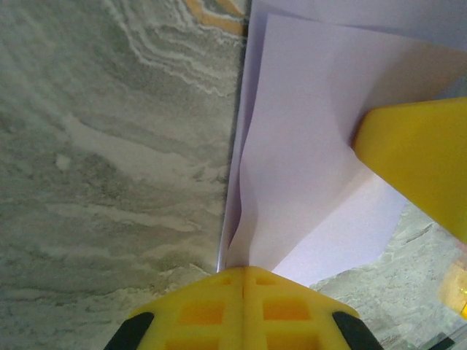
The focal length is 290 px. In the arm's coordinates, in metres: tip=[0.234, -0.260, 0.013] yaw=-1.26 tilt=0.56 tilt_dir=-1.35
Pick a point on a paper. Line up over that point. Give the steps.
Paper: at (357, 203)
Spot straight below the gripper: (239, 280)
Offset right in the image ≈ 0.052 m
Offset up in the image ≈ 0.014 m
Image right, in the arm's axes = (cos(yaw), sin(yaw)) = (cos(-1.26), sin(-1.26)) = (0.306, -0.952)
Image up, in the arm's axes = (-sin(yaw), cos(yaw)) = (0.952, 0.306)
Move = offset right × image right + offset up × image up = 0.052 × (0.306, -0.952) + 0.014 × (0.952, 0.306) = (0.029, -0.045) m
Target = tip + move = (0.234, -0.260) + (0.029, -0.045) = (0.263, -0.305) m
Distance to move = √(0.029² + (-0.045)²) = 0.054 m
Already lined up (within 0.02 m)? 0.054 ≥ 0.02, so no
